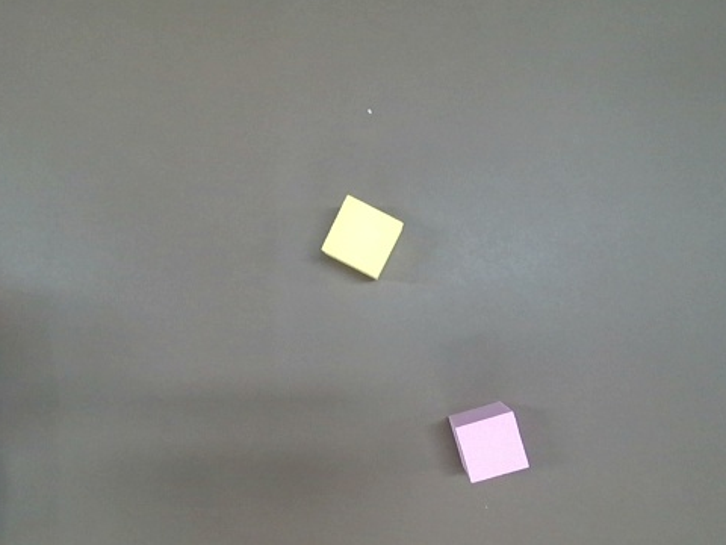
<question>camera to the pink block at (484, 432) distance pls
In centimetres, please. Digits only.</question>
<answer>58</answer>
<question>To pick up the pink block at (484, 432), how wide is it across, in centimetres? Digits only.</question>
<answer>6</answer>
